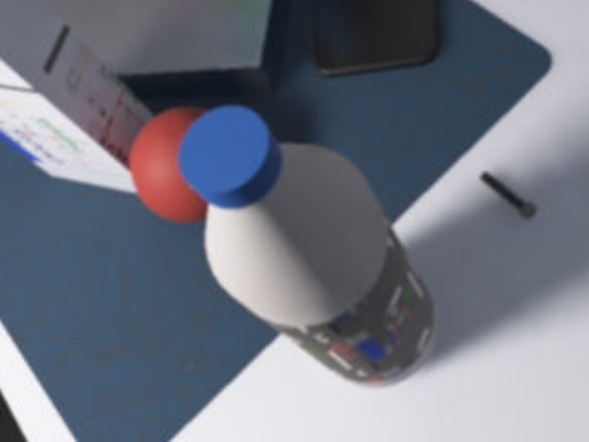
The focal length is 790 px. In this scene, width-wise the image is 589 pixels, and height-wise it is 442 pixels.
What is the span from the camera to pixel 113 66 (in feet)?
1.800

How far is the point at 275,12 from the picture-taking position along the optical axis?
1.627ft

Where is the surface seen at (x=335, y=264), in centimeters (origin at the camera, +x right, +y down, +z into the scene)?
(1.4, 1.5, 27.6)

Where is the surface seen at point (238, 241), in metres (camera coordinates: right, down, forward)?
(-0.019, 0.007, 0.267)

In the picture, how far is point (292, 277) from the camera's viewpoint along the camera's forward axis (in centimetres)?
27.3

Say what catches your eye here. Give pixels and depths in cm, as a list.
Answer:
- bottle (309, 249): 26.8 cm
- box (0, 61): 36.0 cm

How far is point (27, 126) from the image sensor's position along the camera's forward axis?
17.51 inches

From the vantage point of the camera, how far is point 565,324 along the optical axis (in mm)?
393

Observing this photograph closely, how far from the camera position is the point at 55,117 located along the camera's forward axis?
41.2 centimetres

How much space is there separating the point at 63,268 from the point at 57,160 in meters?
0.068

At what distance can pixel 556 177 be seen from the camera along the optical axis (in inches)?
16.63

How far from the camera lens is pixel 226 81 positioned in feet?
1.622
